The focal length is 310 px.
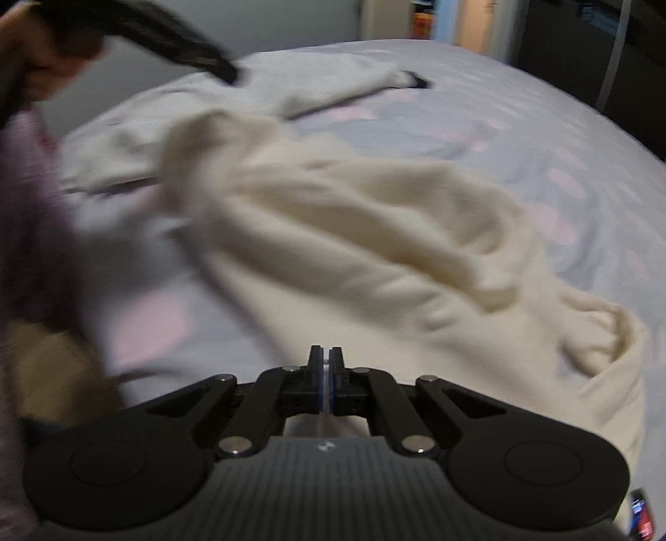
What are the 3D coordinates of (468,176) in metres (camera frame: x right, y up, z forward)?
(0.104, 0.076, 0.204)

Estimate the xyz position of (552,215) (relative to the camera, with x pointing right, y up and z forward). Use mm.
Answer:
(270, 77, 298)

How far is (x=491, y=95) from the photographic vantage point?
60.2 cm

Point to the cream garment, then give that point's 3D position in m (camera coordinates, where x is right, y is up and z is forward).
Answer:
(374, 232), at (0.031, 0.030, 0.197)

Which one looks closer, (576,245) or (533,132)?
(576,245)

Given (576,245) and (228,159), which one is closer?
(228,159)

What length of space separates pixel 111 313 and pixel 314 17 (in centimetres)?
205.8

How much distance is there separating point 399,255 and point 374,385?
12.3cm

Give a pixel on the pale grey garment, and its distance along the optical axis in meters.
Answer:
(291, 79), 0.390 meters

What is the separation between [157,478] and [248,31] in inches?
75.20

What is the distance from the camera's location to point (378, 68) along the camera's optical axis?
18.86 inches

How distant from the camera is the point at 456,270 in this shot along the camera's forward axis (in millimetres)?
192

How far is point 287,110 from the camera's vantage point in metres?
0.376

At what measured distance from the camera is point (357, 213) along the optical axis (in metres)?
0.200

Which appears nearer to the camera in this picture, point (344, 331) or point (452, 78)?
point (344, 331)

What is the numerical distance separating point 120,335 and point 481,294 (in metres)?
0.267

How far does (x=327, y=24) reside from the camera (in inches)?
59.82

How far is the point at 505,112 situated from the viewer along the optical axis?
1.714ft

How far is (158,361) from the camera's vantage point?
18.6 centimetres
